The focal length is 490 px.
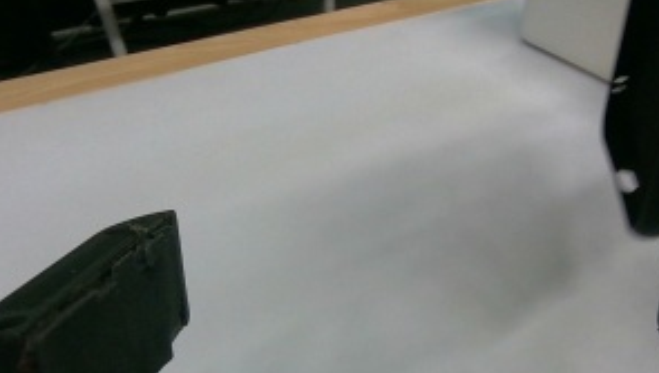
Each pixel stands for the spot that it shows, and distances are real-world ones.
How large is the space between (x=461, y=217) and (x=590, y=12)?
0.22m

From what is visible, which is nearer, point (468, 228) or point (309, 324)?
point (309, 324)

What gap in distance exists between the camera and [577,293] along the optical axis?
21.8 centimetres

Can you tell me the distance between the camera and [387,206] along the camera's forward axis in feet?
0.88

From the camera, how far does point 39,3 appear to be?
1.47m

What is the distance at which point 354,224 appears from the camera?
0.26 meters

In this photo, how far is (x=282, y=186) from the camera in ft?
0.94

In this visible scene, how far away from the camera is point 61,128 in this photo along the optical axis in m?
0.34

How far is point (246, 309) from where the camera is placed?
220mm

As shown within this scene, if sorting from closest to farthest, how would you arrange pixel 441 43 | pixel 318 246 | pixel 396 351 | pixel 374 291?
pixel 396 351 → pixel 374 291 → pixel 318 246 → pixel 441 43

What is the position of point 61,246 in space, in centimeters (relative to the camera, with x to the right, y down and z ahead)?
(-13.3, 3.1, 25.5)

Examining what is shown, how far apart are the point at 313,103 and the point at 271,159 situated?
71 millimetres

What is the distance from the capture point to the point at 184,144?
0.32 metres

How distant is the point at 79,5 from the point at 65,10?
5.8 cm

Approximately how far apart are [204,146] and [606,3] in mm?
305

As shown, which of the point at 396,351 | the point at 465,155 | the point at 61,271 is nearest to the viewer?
the point at 61,271

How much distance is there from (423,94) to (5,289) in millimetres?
280

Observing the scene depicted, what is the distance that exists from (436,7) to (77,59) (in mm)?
1630

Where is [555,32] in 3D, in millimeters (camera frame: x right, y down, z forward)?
(189, -129, 395)

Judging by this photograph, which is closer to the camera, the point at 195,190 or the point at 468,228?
the point at 468,228

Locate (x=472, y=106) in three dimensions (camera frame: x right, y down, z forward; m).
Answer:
(0.105, -0.059, 0.351)

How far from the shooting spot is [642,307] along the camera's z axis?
0.689ft

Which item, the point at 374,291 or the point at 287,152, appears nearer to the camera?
the point at 374,291
